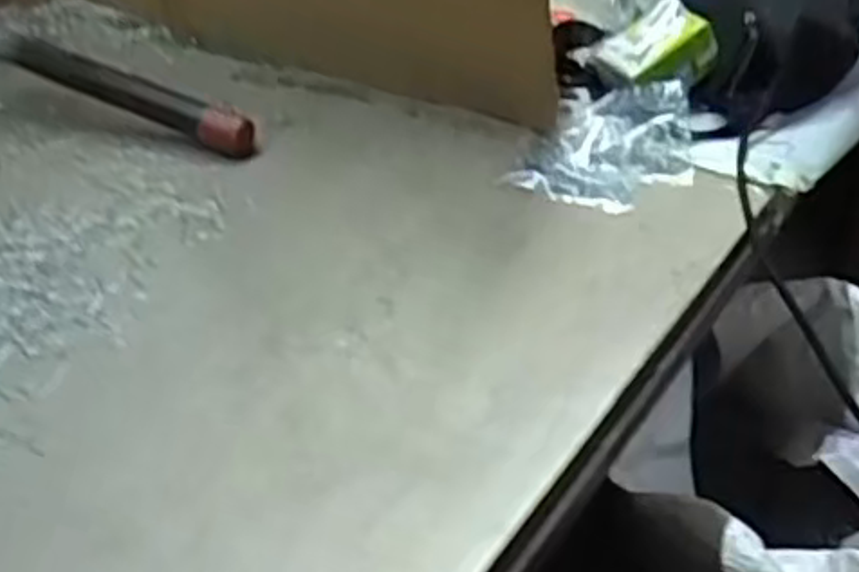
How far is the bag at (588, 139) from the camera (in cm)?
67.2
